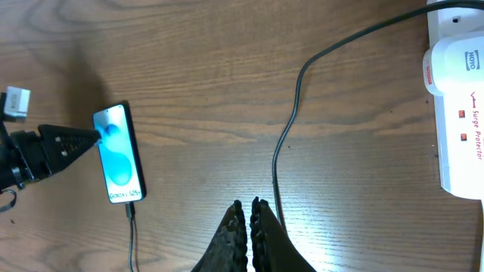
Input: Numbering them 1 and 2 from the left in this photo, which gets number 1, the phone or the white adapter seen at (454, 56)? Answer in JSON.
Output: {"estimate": "the phone"}
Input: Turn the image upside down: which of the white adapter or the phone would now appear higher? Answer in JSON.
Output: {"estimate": "the phone"}
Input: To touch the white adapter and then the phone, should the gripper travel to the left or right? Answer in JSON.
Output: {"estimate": "left"}
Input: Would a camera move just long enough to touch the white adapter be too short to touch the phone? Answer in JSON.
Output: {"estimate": "yes"}
